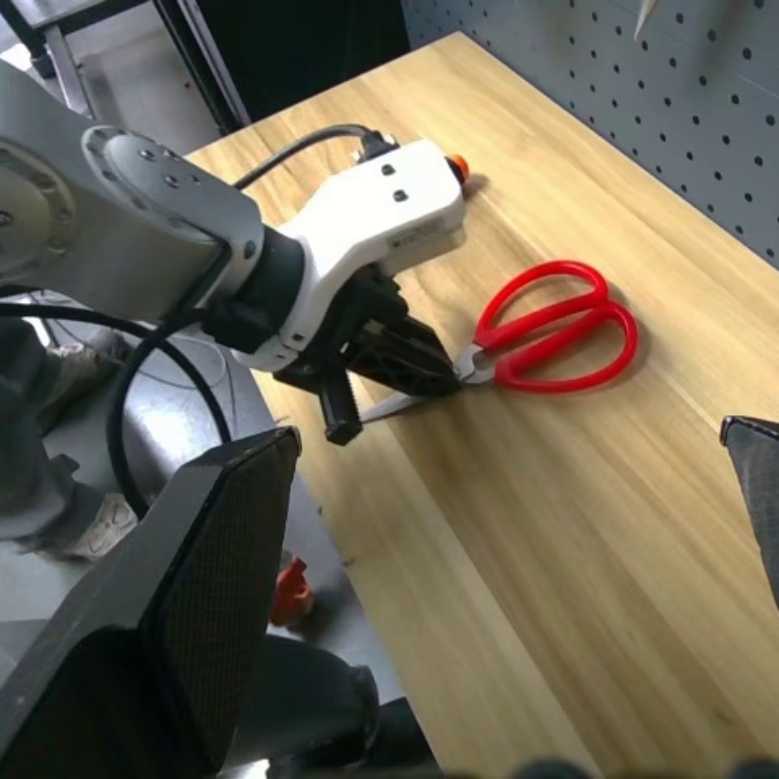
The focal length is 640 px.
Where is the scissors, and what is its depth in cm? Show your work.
Location: (492, 336)
Opposite edges: (480, 317), (638, 337)
Size in pixels = sqrt((638 - 480)^2 + (337 - 317)^2) = 159 px
Physical size ≈ 9.1 cm
Distance = focal length * physical size / size in pixels = 640 * 9.1 / 159 = 36.6 cm
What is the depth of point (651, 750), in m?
0.26
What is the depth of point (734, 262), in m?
0.38
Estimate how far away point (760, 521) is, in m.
0.09
